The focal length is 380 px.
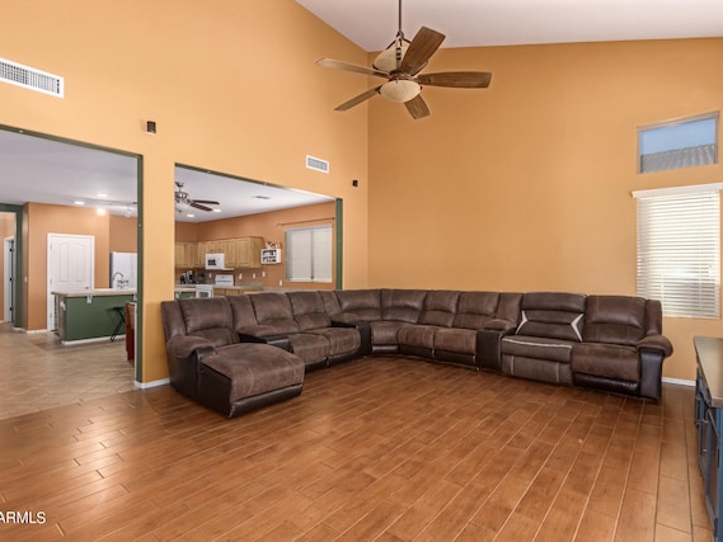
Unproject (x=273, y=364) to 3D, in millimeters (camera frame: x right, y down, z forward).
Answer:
(-781, 840, 3412)

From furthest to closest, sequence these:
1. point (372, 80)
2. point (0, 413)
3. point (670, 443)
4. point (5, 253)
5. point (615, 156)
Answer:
point (5, 253), point (372, 80), point (615, 156), point (0, 413), point (670, 443)

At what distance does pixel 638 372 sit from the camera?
3.58 meters

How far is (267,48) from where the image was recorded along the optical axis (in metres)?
5.19

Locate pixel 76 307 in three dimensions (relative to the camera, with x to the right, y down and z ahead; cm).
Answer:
(-484, 63, 651)

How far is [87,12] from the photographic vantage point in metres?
3.55

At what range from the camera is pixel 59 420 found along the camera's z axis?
3.16m

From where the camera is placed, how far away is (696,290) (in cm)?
421

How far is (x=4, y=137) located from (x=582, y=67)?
7.04 meters

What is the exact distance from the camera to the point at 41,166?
558 cm

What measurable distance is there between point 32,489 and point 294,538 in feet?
5.21

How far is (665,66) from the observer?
14.4 ft

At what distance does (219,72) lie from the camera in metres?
4.60

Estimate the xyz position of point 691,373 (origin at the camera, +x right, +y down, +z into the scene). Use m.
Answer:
(3.68, 1.15, 4.23)

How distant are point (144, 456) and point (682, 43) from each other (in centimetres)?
657

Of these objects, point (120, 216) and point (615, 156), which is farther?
point (120, 216)

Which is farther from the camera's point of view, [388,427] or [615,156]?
[615,156]

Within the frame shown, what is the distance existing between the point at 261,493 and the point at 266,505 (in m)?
0.12

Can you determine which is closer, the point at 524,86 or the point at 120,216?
the point at 524,86

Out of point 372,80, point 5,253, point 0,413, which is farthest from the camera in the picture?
point 5,253

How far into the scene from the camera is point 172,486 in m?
2.17

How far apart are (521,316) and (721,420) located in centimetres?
341

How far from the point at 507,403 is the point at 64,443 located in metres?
3.59
